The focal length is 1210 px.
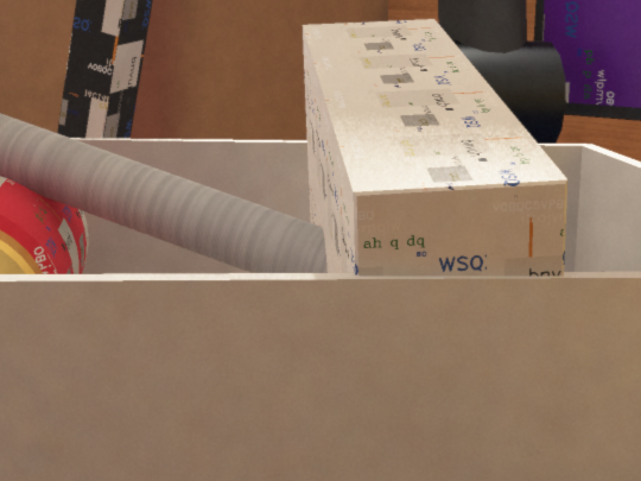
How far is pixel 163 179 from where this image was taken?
1.486 ft

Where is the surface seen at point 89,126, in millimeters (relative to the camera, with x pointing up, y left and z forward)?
(81, 165, 866)

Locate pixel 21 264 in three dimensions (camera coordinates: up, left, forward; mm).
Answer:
(-8, 97, 396)

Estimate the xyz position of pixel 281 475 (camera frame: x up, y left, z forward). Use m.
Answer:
(-0.061, 0.010, 0.316)

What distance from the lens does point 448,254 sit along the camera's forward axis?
312mm

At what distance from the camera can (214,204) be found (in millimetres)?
445

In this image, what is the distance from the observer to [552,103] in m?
1.04

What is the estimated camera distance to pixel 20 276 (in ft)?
1.00

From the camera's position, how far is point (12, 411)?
30.5 centimetres

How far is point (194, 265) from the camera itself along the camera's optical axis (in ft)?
1.97

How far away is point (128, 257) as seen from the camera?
59.6 centimetres

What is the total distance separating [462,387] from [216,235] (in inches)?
5.95

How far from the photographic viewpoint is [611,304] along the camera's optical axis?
0.32 metres
